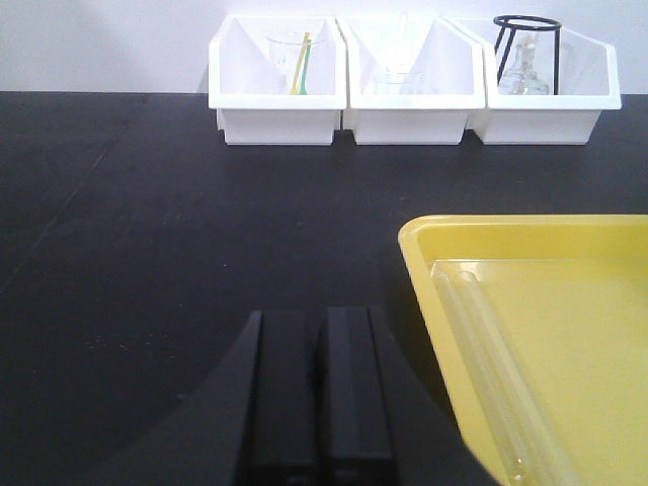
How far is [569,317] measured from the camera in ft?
1.169

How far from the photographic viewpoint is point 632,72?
0.798 meters

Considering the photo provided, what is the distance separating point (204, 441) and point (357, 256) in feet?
1.136

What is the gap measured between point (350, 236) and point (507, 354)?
163 millimetres

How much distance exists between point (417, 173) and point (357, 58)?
15.0 centimetres

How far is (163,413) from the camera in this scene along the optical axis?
27.7cm

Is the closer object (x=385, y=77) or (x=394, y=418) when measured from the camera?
(x=394, y=418)

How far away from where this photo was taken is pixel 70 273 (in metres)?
0.384

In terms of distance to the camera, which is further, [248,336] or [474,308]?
[474,308]

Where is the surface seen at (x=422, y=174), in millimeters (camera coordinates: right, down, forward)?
(118, -51, 546)

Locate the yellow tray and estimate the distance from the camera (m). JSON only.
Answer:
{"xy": [566, 231], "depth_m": 0.401}

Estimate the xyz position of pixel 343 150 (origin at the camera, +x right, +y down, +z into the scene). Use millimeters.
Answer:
(35, -85, 597)

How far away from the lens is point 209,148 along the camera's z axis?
595 millimetres

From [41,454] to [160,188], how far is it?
29.3 cm

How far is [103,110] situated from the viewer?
69.9cm

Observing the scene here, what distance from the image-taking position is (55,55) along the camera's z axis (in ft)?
2.421

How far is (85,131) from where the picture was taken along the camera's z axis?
63.3 cm

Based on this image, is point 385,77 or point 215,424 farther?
point 385,77
